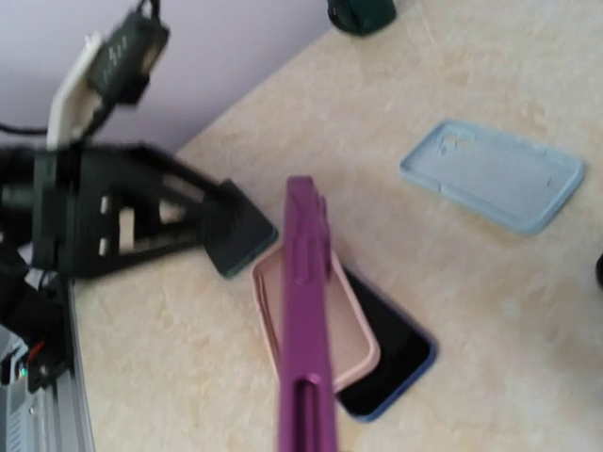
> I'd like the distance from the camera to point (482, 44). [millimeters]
504
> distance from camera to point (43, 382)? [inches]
19.4
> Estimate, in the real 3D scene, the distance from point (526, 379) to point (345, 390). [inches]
4.5
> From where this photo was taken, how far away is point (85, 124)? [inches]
9.9
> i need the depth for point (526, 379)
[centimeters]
25.6
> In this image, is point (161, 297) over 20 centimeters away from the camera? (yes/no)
yes
